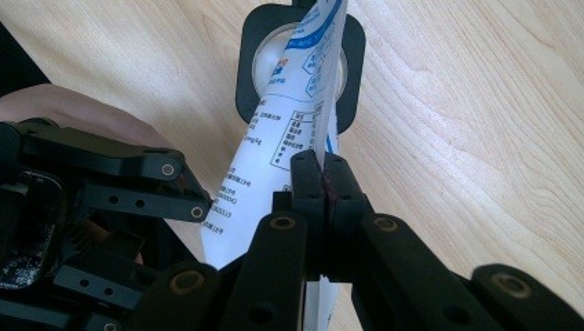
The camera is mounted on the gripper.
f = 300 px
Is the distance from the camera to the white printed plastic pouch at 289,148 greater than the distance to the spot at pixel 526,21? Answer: no
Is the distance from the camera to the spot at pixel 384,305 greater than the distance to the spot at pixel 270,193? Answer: no
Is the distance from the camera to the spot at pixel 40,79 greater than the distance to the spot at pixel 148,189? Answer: yes
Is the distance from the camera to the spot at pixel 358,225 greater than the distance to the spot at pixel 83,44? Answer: no
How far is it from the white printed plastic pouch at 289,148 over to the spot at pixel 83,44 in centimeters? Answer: approximately 24.5 cm
